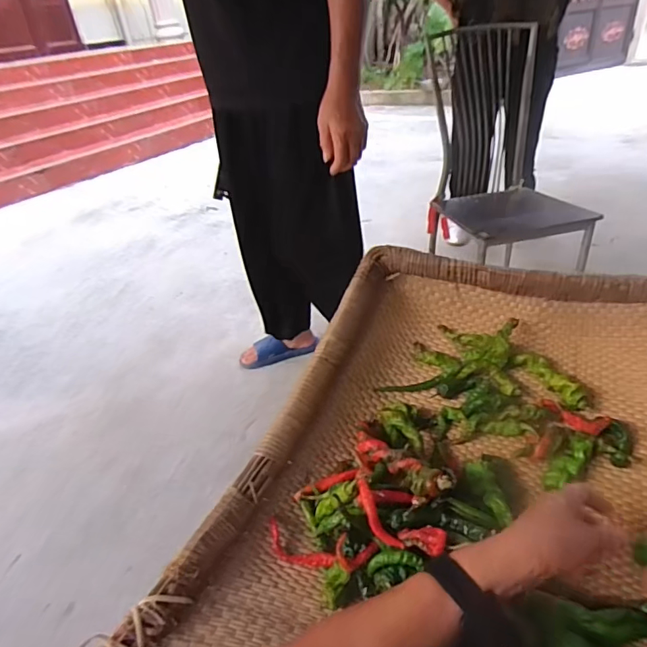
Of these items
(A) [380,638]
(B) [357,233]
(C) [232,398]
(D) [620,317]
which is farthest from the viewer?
(C) [232,398]

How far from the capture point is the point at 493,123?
5.429 ft

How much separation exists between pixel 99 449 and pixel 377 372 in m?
0.983

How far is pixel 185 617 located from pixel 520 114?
166.5 cm

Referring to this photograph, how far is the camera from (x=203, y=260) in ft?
7.569

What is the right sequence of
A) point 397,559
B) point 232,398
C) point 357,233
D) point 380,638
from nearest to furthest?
1. point 380,638
2. point 397,559
3. point 357,233
4. point 232,398

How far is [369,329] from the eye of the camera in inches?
29.03

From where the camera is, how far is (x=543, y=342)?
73.7 cm

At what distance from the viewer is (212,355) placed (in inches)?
65.17

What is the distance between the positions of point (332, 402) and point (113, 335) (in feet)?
4.407

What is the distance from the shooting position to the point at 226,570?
49.9 cm

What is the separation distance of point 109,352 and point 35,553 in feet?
2.524

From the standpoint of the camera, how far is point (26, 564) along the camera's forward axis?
1.005 metres

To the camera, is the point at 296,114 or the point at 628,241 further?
the point at 628,241

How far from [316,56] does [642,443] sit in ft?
2.879

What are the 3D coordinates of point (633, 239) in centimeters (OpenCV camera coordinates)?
(141.1, -38.2, 215.3)

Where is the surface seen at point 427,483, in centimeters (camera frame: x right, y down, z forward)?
(11.1, 17.1, 50.3)

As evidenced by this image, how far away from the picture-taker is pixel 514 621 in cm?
42.8

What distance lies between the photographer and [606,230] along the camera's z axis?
221.7cm

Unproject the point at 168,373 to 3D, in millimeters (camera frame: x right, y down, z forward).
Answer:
(-516, 166, 1578)

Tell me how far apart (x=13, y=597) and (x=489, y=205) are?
169.5cm

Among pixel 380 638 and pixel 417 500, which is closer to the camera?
pixel 380 638

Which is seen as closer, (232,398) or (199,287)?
(232,398)
